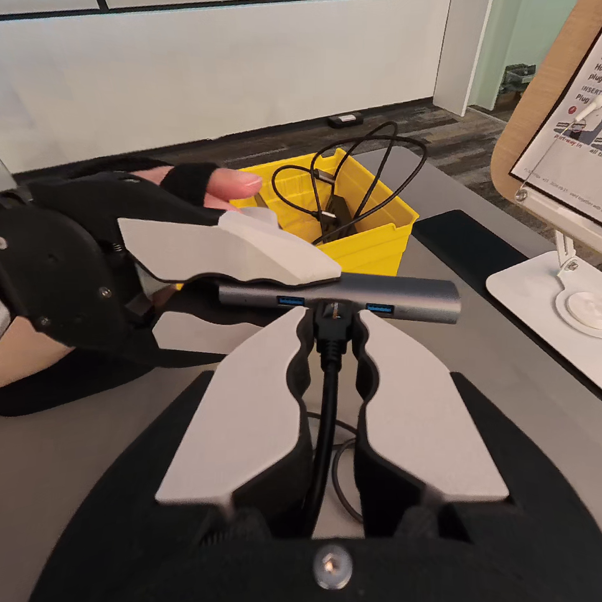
The spot at pixel 334,466 sits 28.2 centimetres from the camera.
Measured from the camera, the spot at pixel 199,151 is 272.0 centimetres away.
When the spot at pixel 134,223 and the spot at pixel 514,453 are compared by distance to the camera, the closer is the spot at pixel 514,453.
The depth of the spot at pixel 537,364 is 34.5 centimetres.
